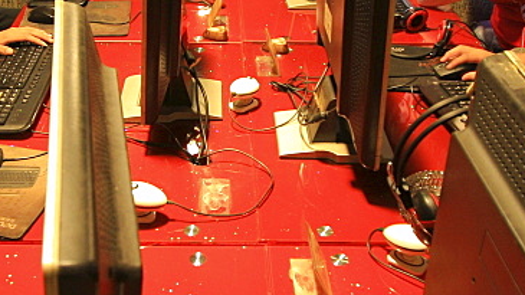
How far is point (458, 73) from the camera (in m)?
1.716
